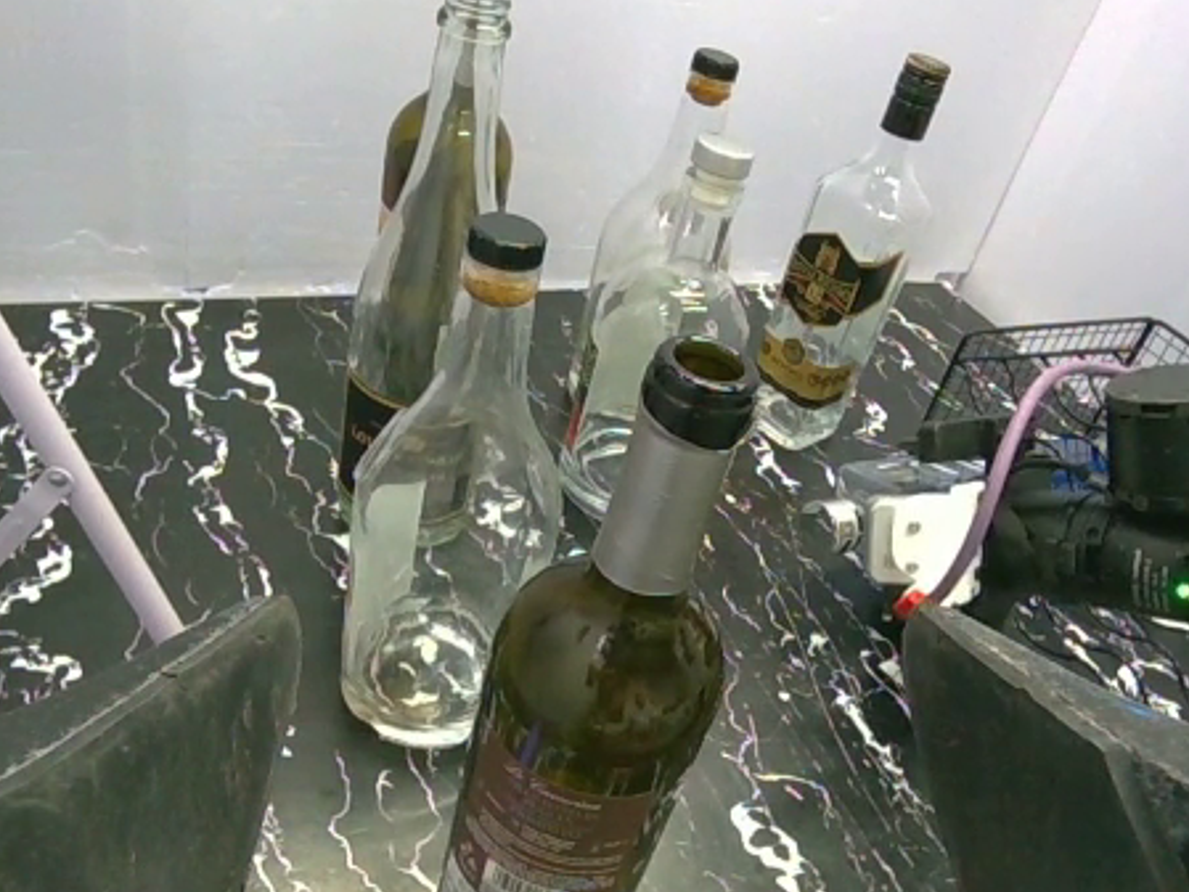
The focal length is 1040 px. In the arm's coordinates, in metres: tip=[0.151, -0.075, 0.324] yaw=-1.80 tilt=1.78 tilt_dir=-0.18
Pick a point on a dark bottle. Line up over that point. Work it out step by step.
Dark bottle: pixel (599, 697)
Going straight down, the gripper lands: below the picture
Gap right in the picture ~ 0.027 m
Gap up in the picture ~ 0.097 m
Picture right, in the arm's axes = (cos(yaw), sin(yaw)) = (cos(-1.80), sin(-1.80)) = (-0.227, -0.974)
Picture up, in the arm's axes = (-sin(yaw), cos(yaw)) = (0.974, -0.227)
Move = gap right * picture right + gap up * picture up = 0.027 * (-0.227, -0.974) + 0.097 * (0.974, -0.227) = (0.088, -0.048) m
Target = tip + move = (0.151, -0.075) + (0.088, -0.048) = (0.239, -0.123) m
Length of the move = sqrt(0.088**2 + (-0.048)**2) = 0.100 m
Lined up to begin with (within 0.02 m)? 0.100 >= 0.02, so no
